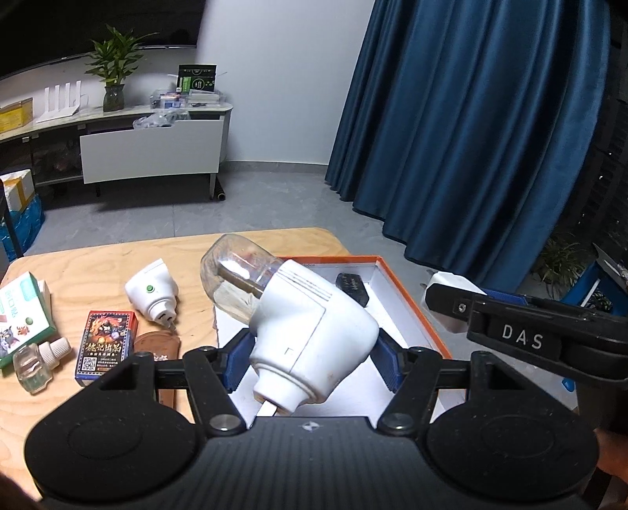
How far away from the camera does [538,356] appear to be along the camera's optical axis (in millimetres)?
82

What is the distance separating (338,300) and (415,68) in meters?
1.430

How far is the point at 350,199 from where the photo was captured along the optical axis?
1.673m

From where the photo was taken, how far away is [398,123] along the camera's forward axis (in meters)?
1.258

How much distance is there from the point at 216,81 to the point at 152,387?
1663 mm

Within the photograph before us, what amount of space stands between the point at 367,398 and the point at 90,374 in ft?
0.878

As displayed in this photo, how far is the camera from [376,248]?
1322 mm

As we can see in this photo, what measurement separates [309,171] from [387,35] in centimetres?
102.0

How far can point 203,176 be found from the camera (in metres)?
1.552

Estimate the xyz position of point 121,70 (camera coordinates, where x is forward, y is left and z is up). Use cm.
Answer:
(85.6, 83.9, 86.5)

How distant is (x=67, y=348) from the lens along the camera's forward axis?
0.681 ft

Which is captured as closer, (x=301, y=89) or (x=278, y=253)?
(x=278, y=253)

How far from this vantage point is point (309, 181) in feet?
5.931

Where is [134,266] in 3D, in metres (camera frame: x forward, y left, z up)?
(0.345, 0.241, 0.002)

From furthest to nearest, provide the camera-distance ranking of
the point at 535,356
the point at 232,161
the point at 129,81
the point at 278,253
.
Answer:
the point at 232,161, the point at 129,81, the point at 278,253, the point at 535,356

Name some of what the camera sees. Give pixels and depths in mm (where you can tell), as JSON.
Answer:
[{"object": "wooden table", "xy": [86, 271], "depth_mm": 314}, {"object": "green-white box", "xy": [22, 318]}, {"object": "orange-rimmed white tray", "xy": [410, 305], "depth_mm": 335}, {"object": "small clear bottle", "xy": [35, 363]}, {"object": "card deck", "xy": [104, 341], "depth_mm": 226}, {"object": "brown pouch", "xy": [157, 341], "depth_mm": 250}]

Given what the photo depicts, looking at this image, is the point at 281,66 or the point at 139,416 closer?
the point at 139,416

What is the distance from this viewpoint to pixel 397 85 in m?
1.163
